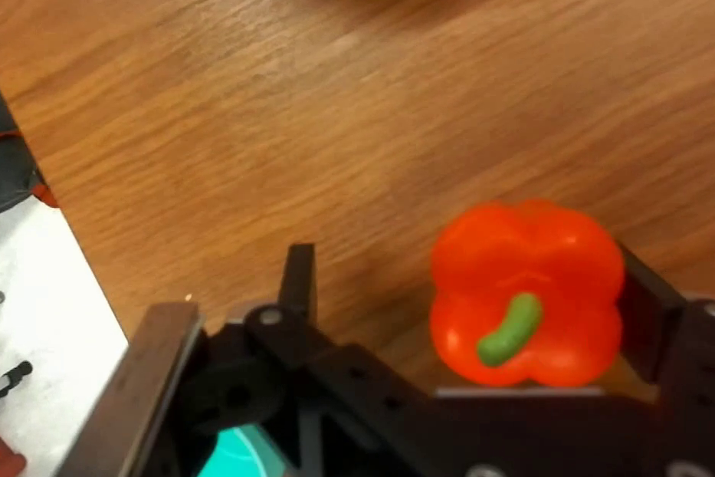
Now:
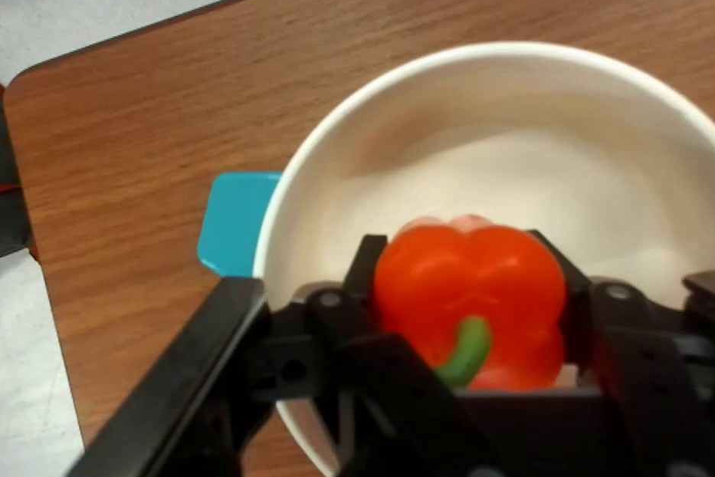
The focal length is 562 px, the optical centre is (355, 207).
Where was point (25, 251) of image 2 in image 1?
[32, 197]
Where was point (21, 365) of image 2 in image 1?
[55, 310]
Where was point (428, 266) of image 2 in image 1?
moved
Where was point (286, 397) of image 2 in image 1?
on the gripper
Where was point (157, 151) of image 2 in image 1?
out of view
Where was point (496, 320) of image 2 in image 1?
moved
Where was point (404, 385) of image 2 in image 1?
on the gripper
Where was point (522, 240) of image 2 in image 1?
moved
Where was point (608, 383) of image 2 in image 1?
on the gripper
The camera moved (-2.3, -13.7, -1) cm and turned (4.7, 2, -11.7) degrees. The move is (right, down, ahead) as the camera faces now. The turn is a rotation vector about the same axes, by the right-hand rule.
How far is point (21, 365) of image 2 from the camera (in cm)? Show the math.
Same point in image 1: (55, 310)
Lens distortion: small
Corrected for the turn = (55, 310) rotated by (-4.7, -2, 11.7) degrees = (5, 293)
Disparity in y = 293 − 365 = -72 px
Pixels from centre = 293 − 207 = 86 px
Depth = (focal length × move down − pixels from centre × move ahead) / disparity = (562 × (-13.7) − 86 × (-1)) / (-72) = (-7699.4 − (-86)) / (-72) = -7613.4 / (-72) = 105.7 cm
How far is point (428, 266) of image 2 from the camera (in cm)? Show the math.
Same point in image 1: it moved, so can't triangulate
Depth by eye ≈ 13.1 cm
